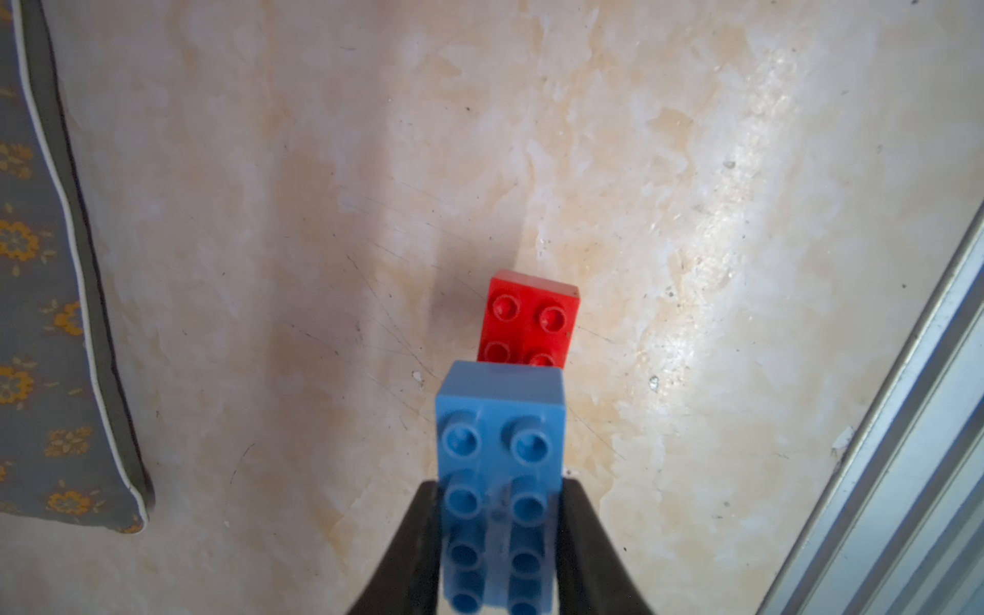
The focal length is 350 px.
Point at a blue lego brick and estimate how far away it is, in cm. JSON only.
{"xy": [500, 404], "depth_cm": 7.9}
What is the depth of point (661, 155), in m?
0.17
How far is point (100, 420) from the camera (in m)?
0.24
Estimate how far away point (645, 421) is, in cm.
20.5
